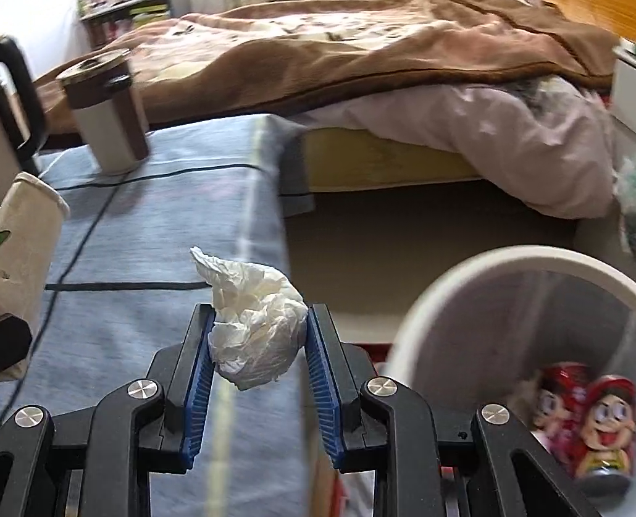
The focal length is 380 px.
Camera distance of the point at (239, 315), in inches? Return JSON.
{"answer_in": 4.4}
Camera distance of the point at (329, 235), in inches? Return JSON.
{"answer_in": 40.5}
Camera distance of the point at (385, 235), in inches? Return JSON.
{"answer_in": 40.2}
